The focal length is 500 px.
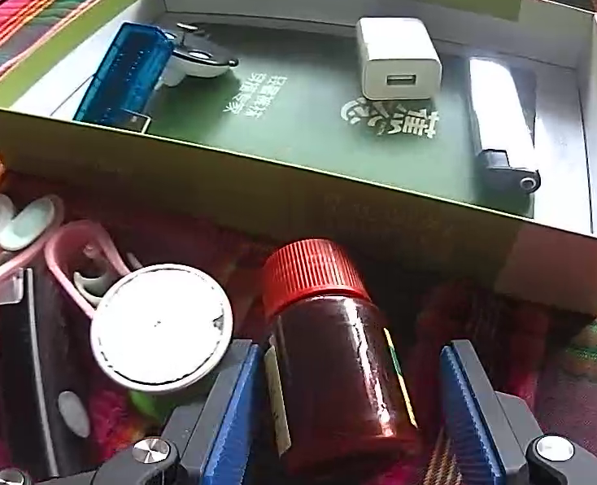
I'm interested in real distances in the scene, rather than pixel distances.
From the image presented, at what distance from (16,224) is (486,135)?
16.8cm

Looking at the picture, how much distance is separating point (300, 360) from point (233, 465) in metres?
0.028

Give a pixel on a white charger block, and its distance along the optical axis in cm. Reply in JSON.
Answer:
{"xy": [399, 58], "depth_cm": 18.8}

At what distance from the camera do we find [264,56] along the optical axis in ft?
0.760

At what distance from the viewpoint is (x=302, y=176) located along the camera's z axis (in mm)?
133

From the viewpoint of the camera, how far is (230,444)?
87 mm

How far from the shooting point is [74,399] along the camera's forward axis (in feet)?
0.385

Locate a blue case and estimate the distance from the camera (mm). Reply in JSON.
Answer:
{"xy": [127, 74], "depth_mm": 184}

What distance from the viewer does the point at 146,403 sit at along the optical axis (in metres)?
0.124

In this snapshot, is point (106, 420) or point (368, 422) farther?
point (106, 420)

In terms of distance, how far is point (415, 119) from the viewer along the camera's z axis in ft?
0.640

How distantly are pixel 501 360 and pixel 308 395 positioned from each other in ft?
0.207

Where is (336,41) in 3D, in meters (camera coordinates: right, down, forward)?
(0.018, -0.100, 0.236)

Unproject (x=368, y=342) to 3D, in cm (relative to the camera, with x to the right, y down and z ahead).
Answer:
(1.5, 2.2, 10.7)

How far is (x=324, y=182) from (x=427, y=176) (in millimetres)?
59

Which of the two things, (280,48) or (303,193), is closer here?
(303,193)

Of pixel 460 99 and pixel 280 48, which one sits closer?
pixel 460 99

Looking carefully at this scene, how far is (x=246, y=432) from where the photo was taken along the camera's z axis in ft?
0.323

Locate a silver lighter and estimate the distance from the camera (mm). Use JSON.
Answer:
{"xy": [501, 123], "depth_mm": 176}

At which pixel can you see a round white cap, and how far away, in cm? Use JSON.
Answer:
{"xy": [161, 326], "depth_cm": 11.1}

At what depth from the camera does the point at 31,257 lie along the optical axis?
0.143 m
